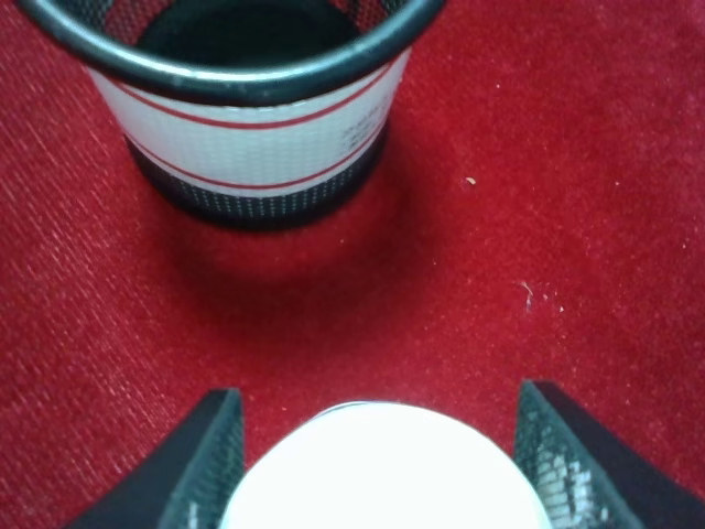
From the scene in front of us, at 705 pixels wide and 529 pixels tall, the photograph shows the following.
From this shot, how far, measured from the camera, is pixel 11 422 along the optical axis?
0.187 metres

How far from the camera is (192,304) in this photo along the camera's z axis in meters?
0.198

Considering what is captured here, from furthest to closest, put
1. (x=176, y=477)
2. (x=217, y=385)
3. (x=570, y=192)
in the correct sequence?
1. (x=570, y=192)
2. (x=217, y=385)
3. (x=176, y=477)

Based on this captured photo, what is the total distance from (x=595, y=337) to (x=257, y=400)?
0.105m

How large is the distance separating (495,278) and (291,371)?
6.9 centimetres

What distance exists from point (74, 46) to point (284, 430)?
0.120 m

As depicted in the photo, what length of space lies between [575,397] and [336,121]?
0.116 metres

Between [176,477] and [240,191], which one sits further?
[240,191]

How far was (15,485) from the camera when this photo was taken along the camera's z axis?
183 mm

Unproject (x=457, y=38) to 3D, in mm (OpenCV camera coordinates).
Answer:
(35, -76, 226)

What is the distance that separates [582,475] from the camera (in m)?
0.088

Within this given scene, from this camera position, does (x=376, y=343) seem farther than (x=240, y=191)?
Yes

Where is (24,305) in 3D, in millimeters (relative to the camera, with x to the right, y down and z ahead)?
(-94, 11, 193)

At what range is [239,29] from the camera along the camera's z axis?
21.1cm

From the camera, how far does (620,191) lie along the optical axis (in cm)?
22.1

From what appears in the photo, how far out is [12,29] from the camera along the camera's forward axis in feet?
0.689

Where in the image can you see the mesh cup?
[258, 121]

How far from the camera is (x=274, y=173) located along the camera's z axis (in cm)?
16.2
